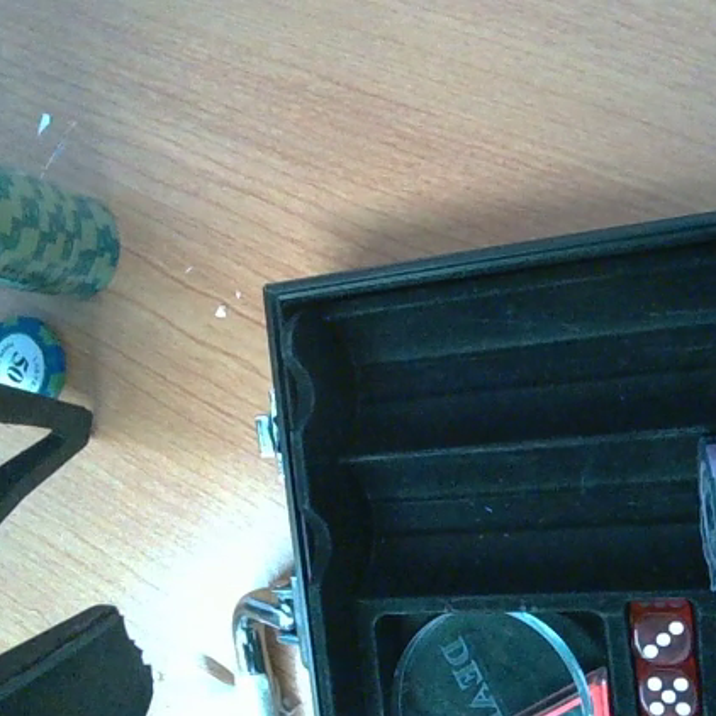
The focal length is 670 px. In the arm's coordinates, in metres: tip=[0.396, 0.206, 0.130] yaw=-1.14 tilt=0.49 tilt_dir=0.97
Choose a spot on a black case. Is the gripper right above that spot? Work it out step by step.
Black case: at (496, 414)
Going straight down, the gripper lands at: (550, 509)
Gap right in the picture ≈ -0.017 m
Gap up in the picture ≈ 0.028 m
Picture right, in the arm's axes = (cos(yaw), sin(yaw)) = (cos(-1.14), sin(-1.14)) = (0.418, -0.909)
Picture up, in the arm's axes = (-sin(yaw), cos(yaw)) = (0.909, 0.418)
Move = gap right × picture right + gap up × picture up = -0.017 × (0.418, -0.909) + 0.028 × (0.909, 0.418) = (0.018, 0.027) m
Goal = tip + move = (0.396, 0.206) + (0.018, 0.027) = (0.414, 0.233) m
Length of the move = √(0.018² + 0.027²) = 0.032 m
Lined up (within 0.02 m)? 0.032 ≥ 0.02, so no
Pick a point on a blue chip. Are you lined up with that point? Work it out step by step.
Blue chip: at (24, 352)
Going straight down, the gripper lands at: (550, 509)
Gap right in the picture ≈ -0.200 m
Gap up in the picture ≈ 0.048 m
Picture right, in the arm's axes = (cos(yaw), sin(yaw)) = (cos(-1.14), sin(-1.14)) = (0.418, -0.909)
Picture up, in the arm's axes = (-sin(yaw), cos(yaw)) = (0.909, 0.418)
Move = gap right × picture right + gap up × picture up = -0.200 × (0.418, -0.909) + 0.048 × (0.909, 0.418) = (-0.040, 0.202) m
Goal = tip + move = (0.396, 0.206) + (-0.040, 0.202) = (0.356, 0.408) m
Length of the move = √((-0.040)² + 0.202²) = 0.206 m
Lined up (within 0.02 m)? 0.206 ≥ 0.02, so no
